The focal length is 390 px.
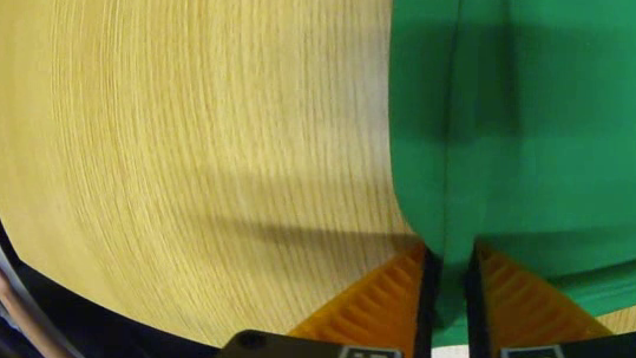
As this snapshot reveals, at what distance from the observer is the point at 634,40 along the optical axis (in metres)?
0.102

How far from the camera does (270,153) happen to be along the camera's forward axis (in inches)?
6.45

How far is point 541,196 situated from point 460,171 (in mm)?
37

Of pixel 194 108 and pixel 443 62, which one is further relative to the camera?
pixel 194 108

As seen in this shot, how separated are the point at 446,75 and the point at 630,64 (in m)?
0.081

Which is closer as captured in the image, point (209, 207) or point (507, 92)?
point (507, 92)

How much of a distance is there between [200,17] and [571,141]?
0.171 m

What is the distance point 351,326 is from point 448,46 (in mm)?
115

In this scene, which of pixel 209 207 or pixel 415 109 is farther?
pixel 209 207

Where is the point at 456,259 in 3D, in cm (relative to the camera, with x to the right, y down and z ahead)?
(5.6, 4.1, 15.4)

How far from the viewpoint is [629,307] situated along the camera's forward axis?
15.1 centimetres

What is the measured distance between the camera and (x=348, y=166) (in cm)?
15.7

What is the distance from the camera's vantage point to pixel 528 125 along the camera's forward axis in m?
0.128

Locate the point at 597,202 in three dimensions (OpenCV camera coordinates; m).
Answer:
(0.118, 0.018, 0.132)

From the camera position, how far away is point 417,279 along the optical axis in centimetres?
12.9

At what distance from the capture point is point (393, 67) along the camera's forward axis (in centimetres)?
13.5

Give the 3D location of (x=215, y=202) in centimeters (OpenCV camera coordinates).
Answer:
(-5.1, 1.5, 18.2)

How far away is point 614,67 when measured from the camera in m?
0.110

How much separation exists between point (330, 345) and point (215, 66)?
0.420 feet

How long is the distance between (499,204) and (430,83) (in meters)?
0.064

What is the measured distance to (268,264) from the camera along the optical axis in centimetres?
18.9
